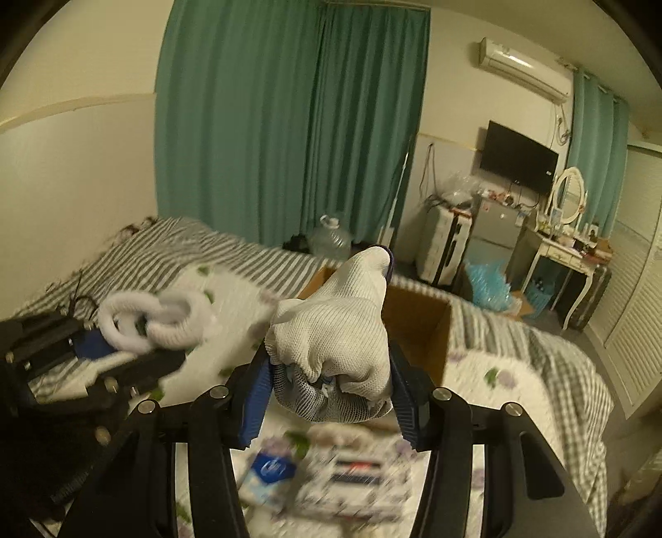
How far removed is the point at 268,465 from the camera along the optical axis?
0.240m

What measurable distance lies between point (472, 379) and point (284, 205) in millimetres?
1881

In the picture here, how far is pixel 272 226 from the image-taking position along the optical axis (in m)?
1.880

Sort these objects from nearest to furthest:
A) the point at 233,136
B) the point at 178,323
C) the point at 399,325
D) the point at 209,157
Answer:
1. the point at 178,323
2. the point at 399,325
3. the point at 209,157
4. the point at 233,136

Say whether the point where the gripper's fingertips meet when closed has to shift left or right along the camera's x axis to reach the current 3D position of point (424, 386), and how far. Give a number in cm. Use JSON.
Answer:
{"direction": "right", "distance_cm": 3.4}

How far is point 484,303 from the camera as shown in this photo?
1.371 meters

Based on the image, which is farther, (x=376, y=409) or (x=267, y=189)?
(x=267, y=189)

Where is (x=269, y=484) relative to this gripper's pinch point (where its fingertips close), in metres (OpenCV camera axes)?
(-0.072, 0.202, 0.089)

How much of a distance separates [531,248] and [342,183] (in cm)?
174.3

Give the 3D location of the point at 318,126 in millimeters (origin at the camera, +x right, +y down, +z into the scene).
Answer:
(-105, -1304, 1914)

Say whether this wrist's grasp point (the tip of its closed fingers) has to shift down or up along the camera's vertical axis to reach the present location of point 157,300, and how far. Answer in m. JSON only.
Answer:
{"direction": "up", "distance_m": 0.026}

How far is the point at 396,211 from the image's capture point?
83.75 inches

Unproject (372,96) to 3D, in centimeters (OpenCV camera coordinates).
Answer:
(35.3, -152.8, 173.0)

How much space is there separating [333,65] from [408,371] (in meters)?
2.442

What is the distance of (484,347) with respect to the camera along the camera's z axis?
1.437 ft

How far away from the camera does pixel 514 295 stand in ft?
5.032

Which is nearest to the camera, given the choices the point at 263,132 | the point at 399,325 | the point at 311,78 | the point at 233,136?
the point at 399,325

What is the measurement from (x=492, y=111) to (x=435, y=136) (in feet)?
1.936

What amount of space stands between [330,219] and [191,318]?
5.331ft

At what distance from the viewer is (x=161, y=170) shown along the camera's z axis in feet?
2.459

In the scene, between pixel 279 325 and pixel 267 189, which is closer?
pixel 279 325

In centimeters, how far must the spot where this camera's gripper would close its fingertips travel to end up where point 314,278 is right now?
27.0

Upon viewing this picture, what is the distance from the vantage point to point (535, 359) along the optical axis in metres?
0.407

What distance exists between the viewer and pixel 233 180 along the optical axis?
4.165 ft

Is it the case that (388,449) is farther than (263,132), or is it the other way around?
(263,132)

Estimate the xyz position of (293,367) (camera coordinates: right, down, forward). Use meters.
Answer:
(-0.015, 0.036, 0.098)

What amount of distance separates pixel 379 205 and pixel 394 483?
2196mm
